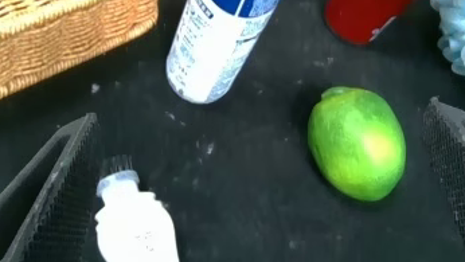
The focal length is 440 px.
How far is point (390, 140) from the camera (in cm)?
29.0
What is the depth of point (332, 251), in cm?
30.5
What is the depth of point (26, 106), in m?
0.281
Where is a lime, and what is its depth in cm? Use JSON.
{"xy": [356, 139], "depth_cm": 28.4}
